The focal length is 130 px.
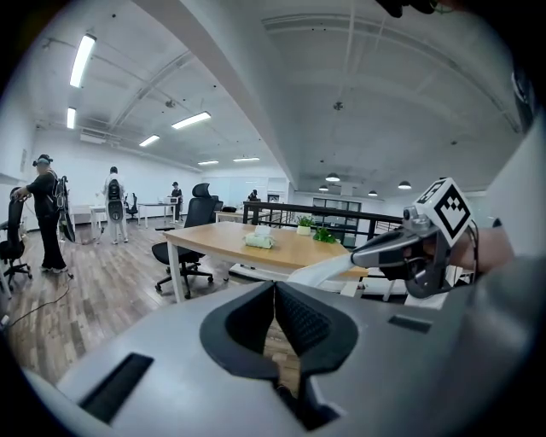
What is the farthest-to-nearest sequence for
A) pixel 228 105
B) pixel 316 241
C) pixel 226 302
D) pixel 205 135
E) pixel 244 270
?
pixel 205 135
pixel 228 105
pixel 244 270
pixel 316 241
pixel 226 302

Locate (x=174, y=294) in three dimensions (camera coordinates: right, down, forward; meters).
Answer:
(-1.069, 0.843, 1.081)

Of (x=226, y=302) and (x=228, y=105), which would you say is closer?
(x=226, y=302)

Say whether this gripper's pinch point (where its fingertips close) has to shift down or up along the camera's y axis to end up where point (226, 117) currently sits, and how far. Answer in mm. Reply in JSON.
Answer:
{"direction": "up", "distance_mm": 3025}

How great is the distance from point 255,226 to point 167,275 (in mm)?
1426

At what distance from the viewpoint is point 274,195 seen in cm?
584.6

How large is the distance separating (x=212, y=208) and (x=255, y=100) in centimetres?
136.8

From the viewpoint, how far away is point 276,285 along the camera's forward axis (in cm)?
10.2

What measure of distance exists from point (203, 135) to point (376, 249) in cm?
557.2

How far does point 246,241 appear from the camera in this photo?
27.62 inches

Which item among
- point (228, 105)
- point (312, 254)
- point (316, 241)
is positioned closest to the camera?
point (312, 254)

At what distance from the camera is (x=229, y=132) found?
3.952m

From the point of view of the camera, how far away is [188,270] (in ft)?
4.459

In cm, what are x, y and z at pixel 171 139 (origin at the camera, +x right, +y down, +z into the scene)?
(-394.3, -306.0, 378.1)

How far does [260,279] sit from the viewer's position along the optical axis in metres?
1.669

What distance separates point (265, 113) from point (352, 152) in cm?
413.1

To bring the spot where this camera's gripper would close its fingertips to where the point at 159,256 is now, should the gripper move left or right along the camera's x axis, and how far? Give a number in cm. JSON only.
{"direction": "left", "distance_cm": 116.6}

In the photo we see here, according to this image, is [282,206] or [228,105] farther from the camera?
[228,105]

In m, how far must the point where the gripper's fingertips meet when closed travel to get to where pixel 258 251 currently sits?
0.556

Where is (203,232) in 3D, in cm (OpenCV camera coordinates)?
(-51.5, 11.0, 89.3)

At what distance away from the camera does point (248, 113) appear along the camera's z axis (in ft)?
4.645

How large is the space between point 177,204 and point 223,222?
4.411 metres

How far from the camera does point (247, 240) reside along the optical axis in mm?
700

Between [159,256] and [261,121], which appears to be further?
[261,121]

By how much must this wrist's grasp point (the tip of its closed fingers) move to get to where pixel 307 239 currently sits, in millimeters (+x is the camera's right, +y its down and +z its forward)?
(273, 119, 889)

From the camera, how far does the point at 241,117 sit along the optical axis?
317.0 centimetres

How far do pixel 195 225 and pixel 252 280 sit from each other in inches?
40.83
